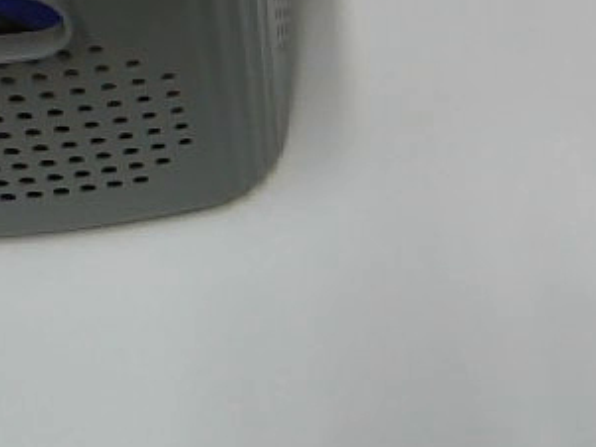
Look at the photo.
The spot at pixel x=363, y=72 is it farther from camera than the spot at pixel x=103, y=366? (yes/no)
yes
The spot at pixel x=551, y=394 is how far from the camera, in mm? Roughly is fine.
376 mm
In this picture, how far from the camera is the spot at pixel x=133, y=426, in mm? Roughly is fine.
382 mm
Tell me which of the spot at pixel x=575, y=12 and the spot at pixel x=44, y=355 sits nearer to the lens.
the spot at pixel x=44, y=355
Work out how far the spot at pixel x=103, y=366 is from the spot at pixel x=551, y=394. Give it in mm. Roughly is fine.
173 mm
